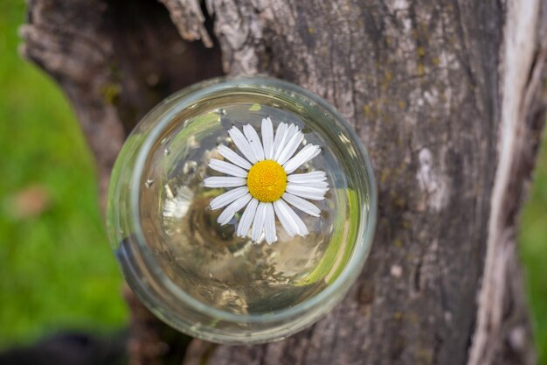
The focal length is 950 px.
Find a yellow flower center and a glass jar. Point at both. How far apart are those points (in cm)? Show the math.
Yellow flower center: at (266, 180), depth: about 27.9 cm
Glass jar: at (211, 250), depth: about 29.4 cm
Gap in the image plane: about 2.8 cm
Depth gap = 29.4 - 27.9 = 1.5 cm
Straight-line distance = sqrt(gap in the image plane^2 + depth gap^2) = sqrt(2.8^2 + 1.5^2) = 3.2 cm
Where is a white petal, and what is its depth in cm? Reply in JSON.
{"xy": [225, 181], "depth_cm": 28.3}
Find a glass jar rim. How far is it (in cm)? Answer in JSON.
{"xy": [360, 235], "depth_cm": 28.2}
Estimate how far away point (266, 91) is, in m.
0.289
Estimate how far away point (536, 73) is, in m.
0.328
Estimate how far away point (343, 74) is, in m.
0.297
